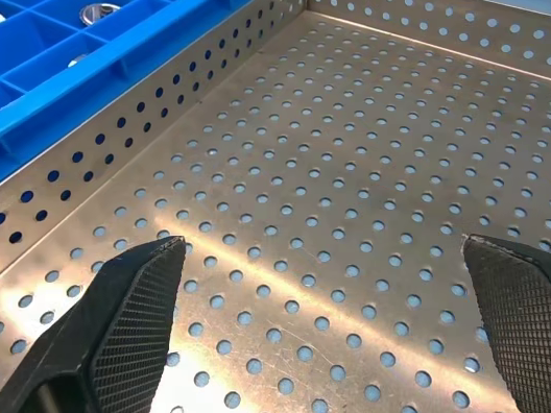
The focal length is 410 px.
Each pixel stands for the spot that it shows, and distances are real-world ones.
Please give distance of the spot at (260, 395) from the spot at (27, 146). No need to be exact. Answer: 19 centimeters.
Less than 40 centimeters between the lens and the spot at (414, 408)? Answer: Yes.
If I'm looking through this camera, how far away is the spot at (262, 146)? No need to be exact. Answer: 29 centimeters.
